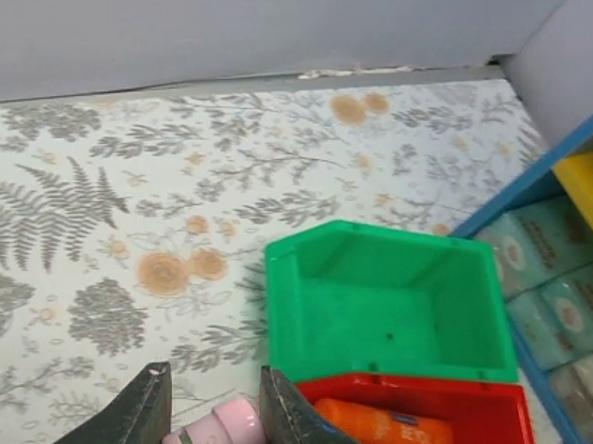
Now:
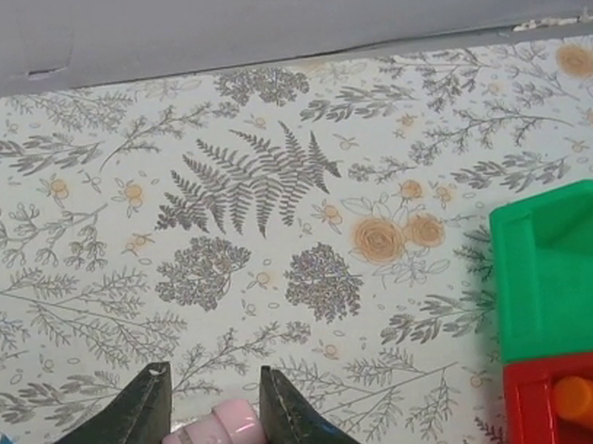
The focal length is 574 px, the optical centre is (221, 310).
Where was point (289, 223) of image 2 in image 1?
[75, 259]
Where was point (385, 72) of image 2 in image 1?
[175, 111]
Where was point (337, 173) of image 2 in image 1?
[125, 209]
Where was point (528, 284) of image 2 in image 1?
[292, 314]
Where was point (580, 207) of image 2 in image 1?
[335, 244]
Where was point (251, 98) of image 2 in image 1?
[40, 133]
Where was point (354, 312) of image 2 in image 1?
[138, 345]
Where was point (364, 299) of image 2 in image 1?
[148, 331]
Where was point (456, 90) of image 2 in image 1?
[242, 132]
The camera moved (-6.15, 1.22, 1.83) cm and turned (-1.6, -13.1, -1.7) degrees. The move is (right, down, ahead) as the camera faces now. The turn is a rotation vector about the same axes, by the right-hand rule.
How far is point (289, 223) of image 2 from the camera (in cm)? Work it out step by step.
Same point in image 1: (75, 259)
Lens distortion: small
Without the rotation = (75, 259) rotated by (1.6, 13.1, 1.7) degrees = (211, 242)
Parallax in x = 211 - 289 = -78 px
Pixels from centre = 211 - 221 = -10 px
Depth = (focal length * move right - pixels from centre * move ahead) / parallax = (574 * (-6.15) - (-10) * 1.83) / (-78) = (-3530.1 - (-18.3)) / (-78) = -3511.8 / (-78) = 45.0 cm
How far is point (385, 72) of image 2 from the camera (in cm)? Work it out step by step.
Same point in image 1: (175, 111)
Lens distortion: small
Without the rotation = (175, 111) rotated by (1.6, 13.1, 1.7) degrees = (313, 92)
Parallax in x = 313 - 385 = -72 px
Pixels from centre = 313 - 221 = 92 px
Depth = (focal length * move right - pixels from centre * move ahead) / parallax = (574 * (-6.15) - 92 * 1.83) / (-72) = (-3530.1 - 168.36) / (-72) = -3698.46 / (-72) = 51.4 cm
